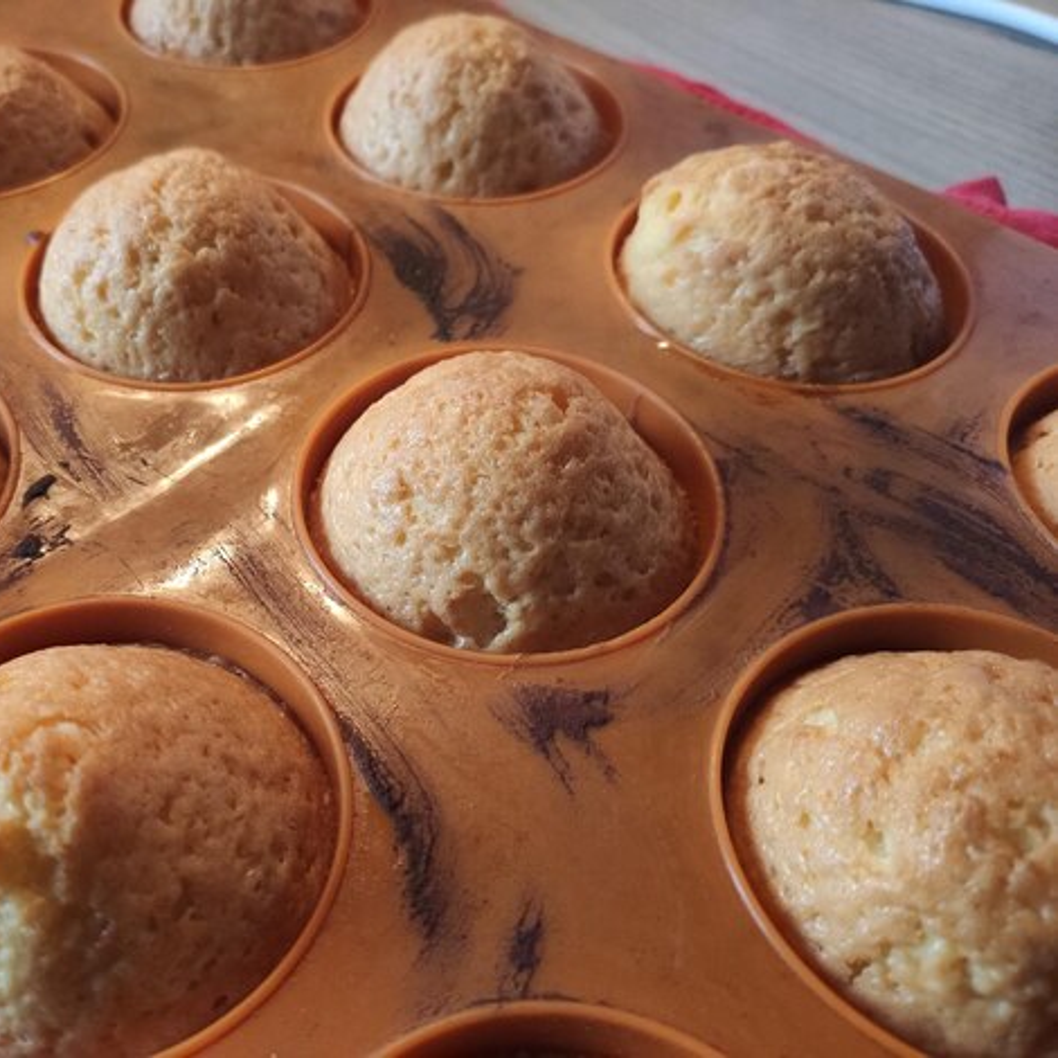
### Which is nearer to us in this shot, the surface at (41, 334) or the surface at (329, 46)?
surface at (41, 334)

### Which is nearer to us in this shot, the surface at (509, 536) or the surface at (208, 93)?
surface at (509, 536)

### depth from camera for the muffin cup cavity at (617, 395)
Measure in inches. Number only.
12.1

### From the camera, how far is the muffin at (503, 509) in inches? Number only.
10.6

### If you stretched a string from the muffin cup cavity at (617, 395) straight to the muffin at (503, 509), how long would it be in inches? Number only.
2.0

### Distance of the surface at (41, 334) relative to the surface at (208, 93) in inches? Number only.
3.5

